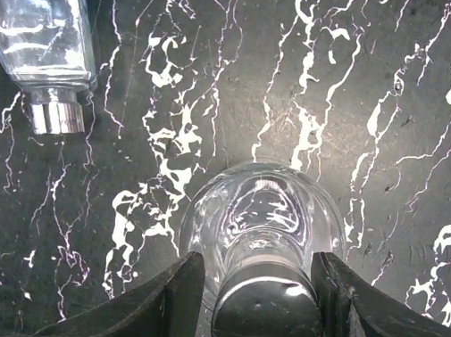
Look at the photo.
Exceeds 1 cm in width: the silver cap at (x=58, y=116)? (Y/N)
Y
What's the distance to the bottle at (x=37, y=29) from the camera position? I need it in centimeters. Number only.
24.5
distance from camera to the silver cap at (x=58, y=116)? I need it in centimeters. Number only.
26.9
